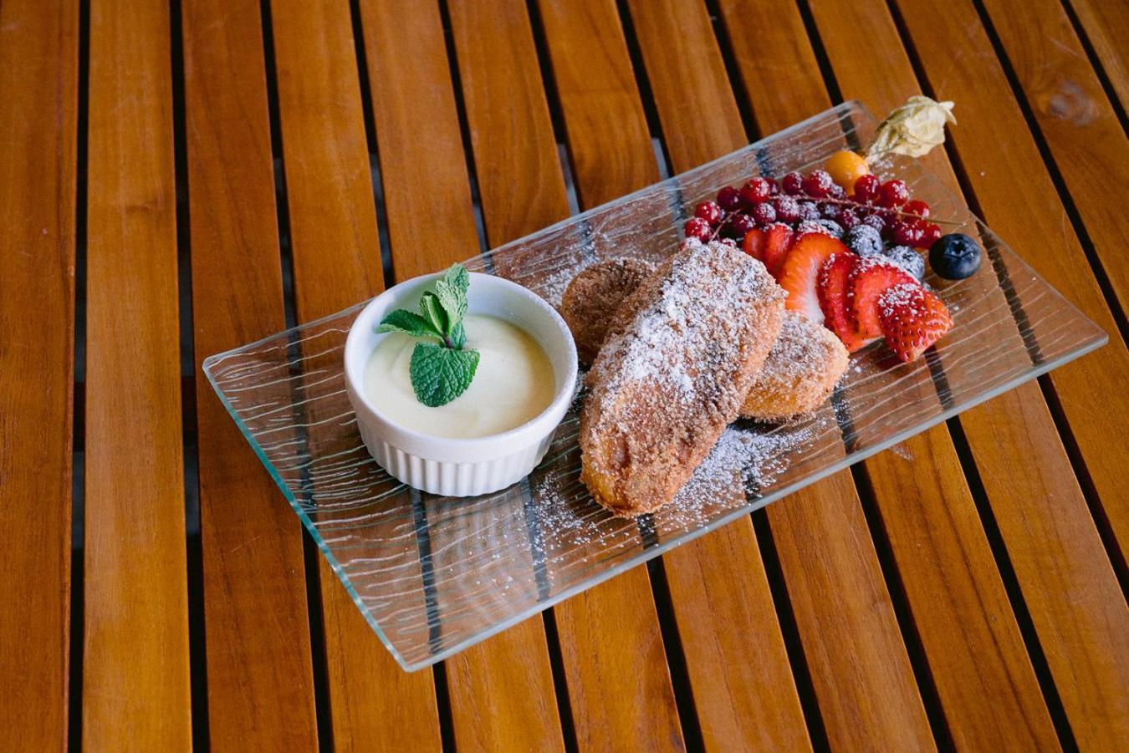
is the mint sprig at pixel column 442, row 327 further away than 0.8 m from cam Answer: nope
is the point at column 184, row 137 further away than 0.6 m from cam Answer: yep
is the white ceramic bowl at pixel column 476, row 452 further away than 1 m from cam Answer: nope
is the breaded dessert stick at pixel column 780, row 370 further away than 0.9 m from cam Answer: nope
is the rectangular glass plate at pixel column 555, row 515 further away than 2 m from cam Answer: nope
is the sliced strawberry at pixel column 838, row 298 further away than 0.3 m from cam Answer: yep
